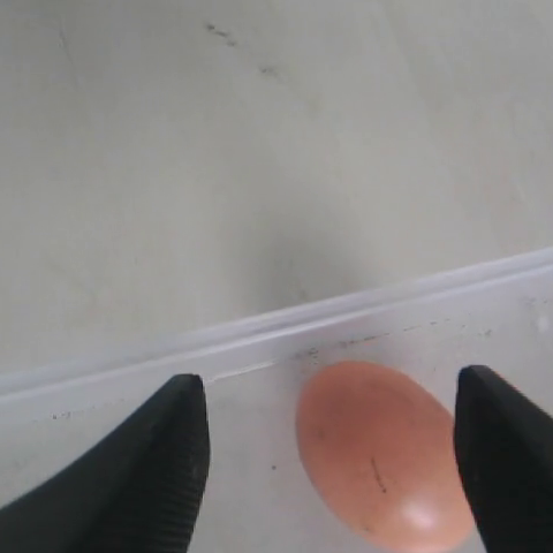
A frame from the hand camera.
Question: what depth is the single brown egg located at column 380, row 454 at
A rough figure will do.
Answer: Around 14 cm.

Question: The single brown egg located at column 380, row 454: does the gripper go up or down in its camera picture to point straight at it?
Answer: Down.

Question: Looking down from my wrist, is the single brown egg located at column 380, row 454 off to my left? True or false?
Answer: False.

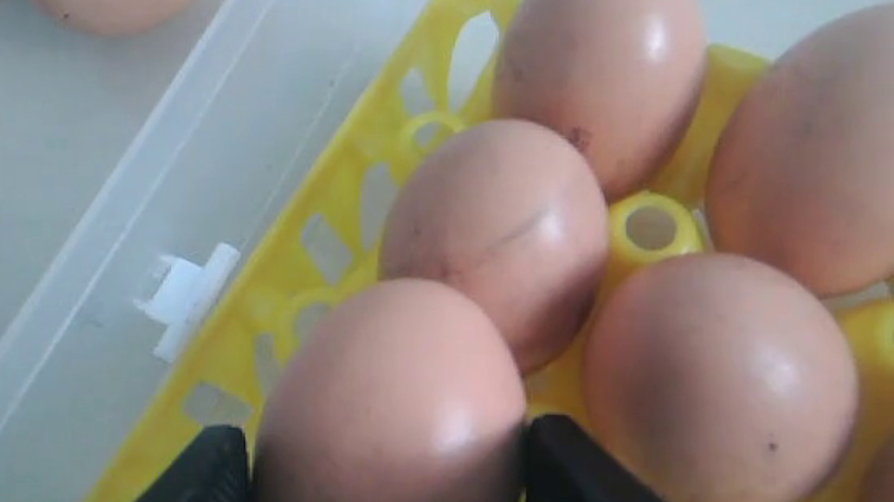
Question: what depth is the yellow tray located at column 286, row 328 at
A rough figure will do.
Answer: Around 16 cm.

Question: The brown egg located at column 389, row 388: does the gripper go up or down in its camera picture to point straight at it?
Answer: Up.

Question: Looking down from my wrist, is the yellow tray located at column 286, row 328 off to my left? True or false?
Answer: True.

